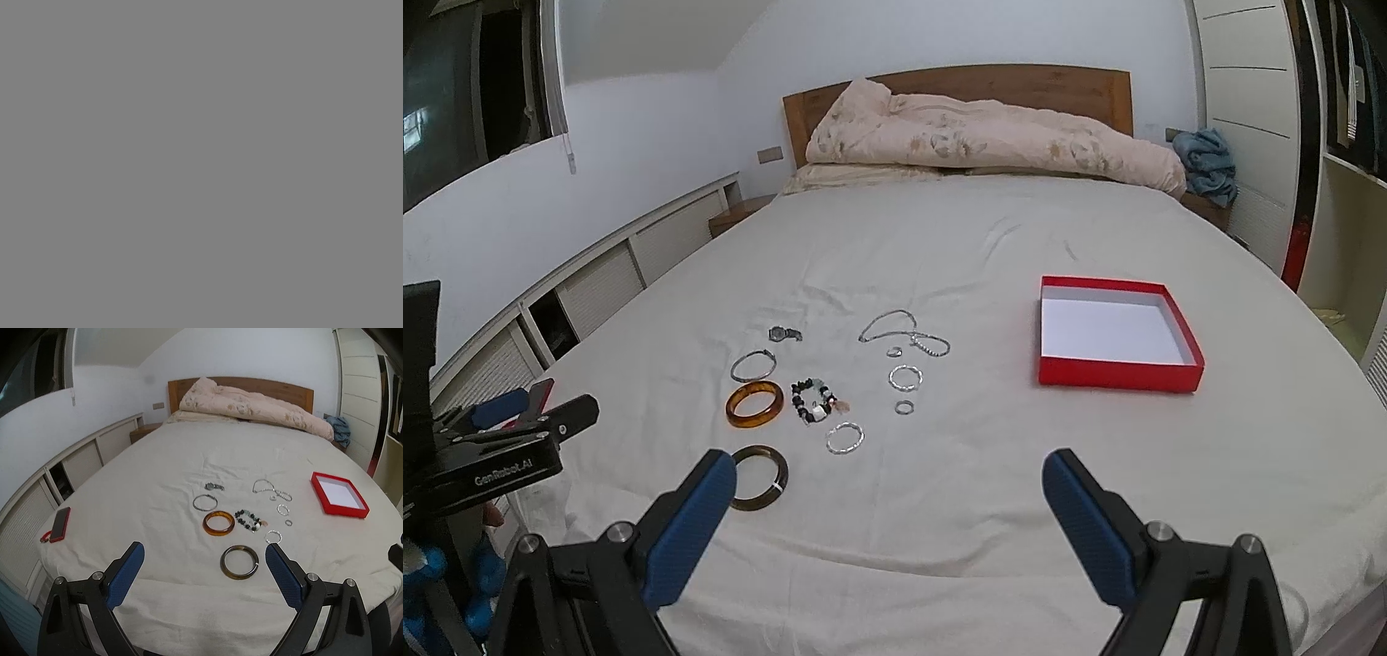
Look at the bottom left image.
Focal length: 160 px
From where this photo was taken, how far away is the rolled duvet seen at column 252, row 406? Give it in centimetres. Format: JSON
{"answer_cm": 121.9}

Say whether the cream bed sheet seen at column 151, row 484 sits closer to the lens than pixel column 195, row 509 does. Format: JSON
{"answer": false}

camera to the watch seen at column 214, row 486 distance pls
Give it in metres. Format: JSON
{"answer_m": 0.490}

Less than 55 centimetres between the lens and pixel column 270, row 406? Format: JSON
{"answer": false}

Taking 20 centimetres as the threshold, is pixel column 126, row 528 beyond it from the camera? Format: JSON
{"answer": true}

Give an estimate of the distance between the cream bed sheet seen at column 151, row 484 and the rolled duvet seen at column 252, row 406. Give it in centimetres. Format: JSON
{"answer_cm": 124.7}

